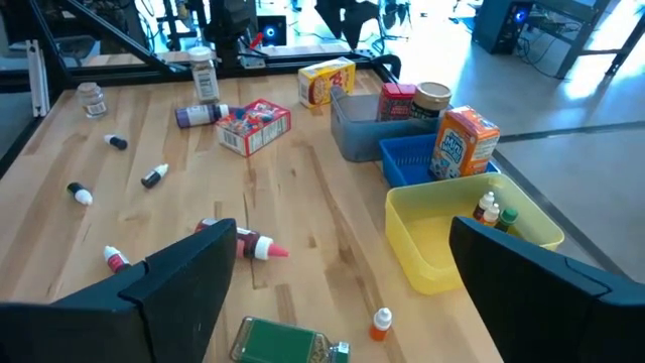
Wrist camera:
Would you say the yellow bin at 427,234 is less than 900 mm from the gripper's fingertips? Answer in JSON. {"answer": true}
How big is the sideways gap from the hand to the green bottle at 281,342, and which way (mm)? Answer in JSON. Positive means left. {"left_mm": 45}
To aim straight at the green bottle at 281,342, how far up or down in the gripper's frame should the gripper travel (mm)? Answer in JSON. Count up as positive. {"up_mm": -187}
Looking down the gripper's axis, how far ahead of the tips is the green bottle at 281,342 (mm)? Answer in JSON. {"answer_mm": 129}
